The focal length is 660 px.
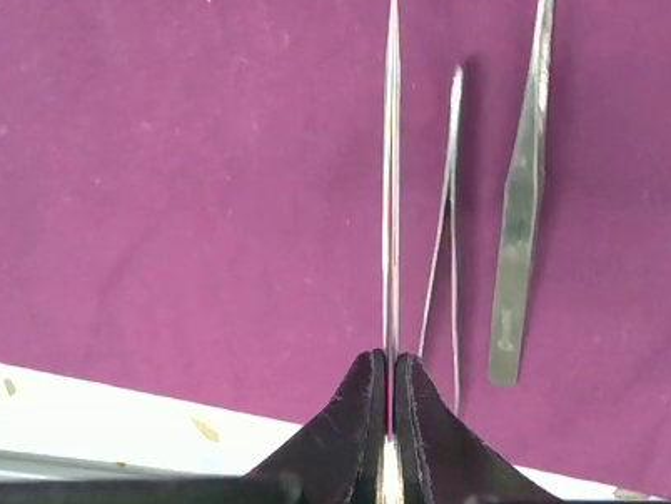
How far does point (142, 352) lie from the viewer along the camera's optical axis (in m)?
0.283

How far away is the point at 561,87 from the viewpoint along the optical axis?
0.524 ft

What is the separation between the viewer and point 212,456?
0.312 meters

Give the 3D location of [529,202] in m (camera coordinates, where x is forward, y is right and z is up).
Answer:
(0.175, 0.053, 0.013)

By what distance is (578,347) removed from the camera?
0.199 meters

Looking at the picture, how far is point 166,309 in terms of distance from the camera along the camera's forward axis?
0.857 feet

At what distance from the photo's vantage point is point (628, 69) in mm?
151

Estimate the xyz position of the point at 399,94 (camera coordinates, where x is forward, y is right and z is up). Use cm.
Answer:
(17.6, 1.7, 4.2)

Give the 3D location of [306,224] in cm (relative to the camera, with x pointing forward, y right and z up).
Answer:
(21.2, -0.9, 0.9)

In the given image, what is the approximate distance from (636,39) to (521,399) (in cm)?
12.3

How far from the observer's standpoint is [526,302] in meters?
0.195

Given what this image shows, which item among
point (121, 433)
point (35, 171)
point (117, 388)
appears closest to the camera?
point (35, 171)

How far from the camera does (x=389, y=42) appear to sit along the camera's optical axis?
168mm

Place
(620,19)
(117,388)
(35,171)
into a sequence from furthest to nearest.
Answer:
(117,388)
(35,171)
(620,19)

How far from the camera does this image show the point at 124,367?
0.965ft

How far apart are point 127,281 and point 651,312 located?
7.40 inches

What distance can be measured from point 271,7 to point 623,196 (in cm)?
10.5

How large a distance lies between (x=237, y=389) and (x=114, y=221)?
3.29 inches

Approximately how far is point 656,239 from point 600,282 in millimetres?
21

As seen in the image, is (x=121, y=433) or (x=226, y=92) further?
(x=121, y=433)

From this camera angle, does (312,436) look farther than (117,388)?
No

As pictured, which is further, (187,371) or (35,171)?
(187,371)
